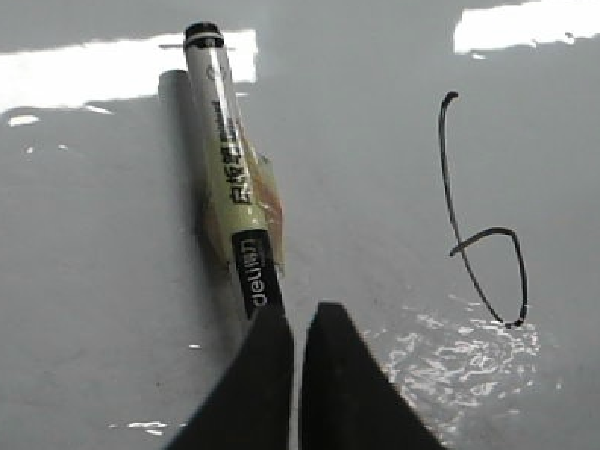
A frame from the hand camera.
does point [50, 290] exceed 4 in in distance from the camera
yes
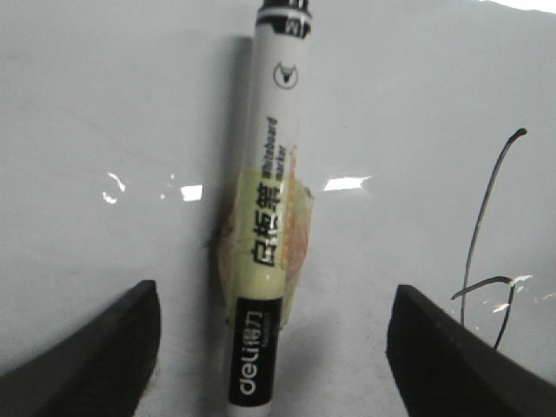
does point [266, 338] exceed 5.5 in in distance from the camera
no
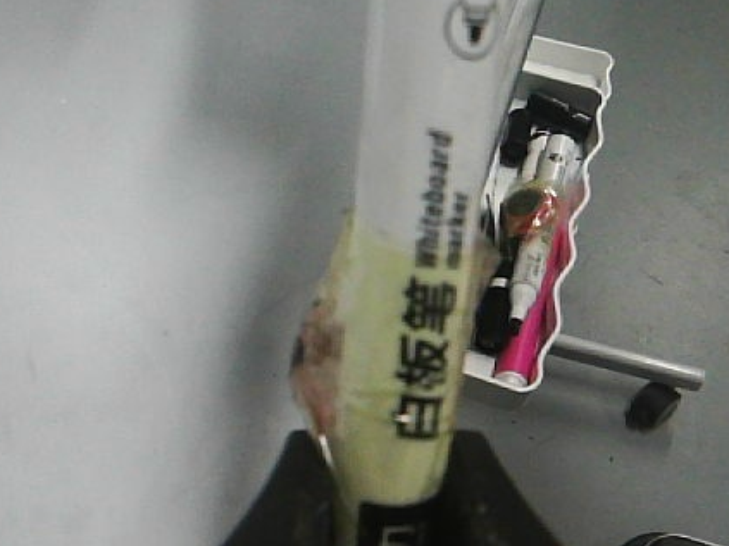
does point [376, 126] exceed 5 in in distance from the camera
no
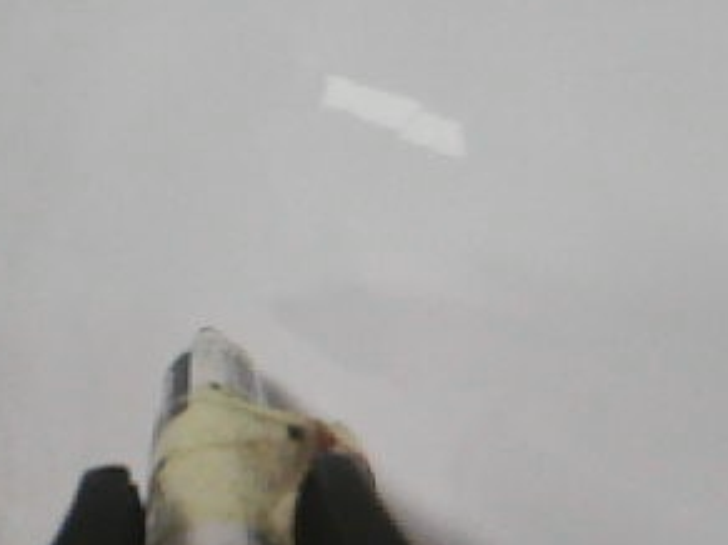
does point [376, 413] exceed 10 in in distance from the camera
no
